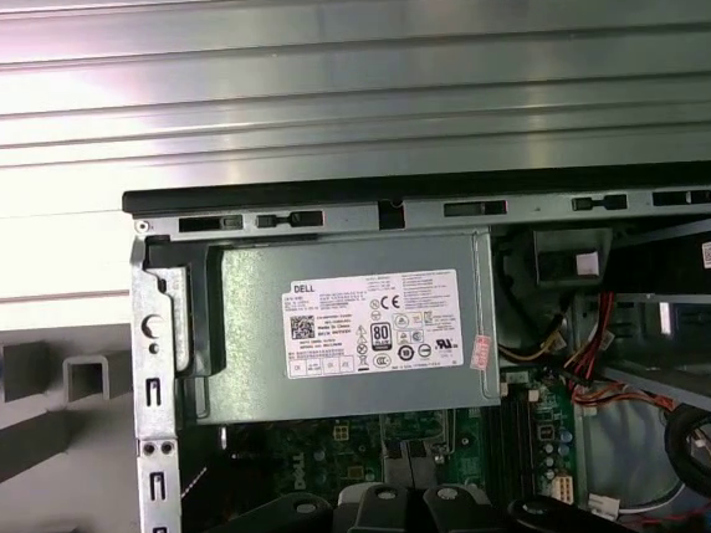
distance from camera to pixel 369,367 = 0.215 m
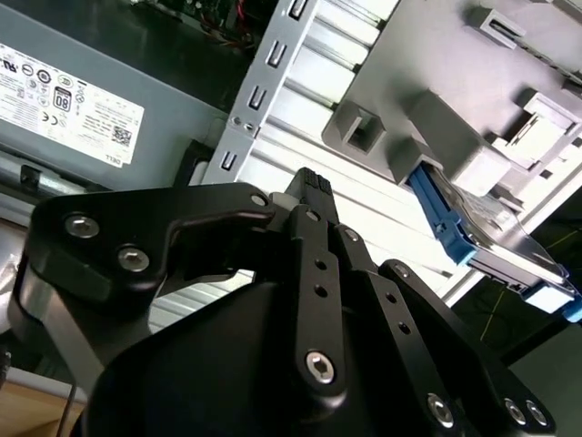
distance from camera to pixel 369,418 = 0.067 m
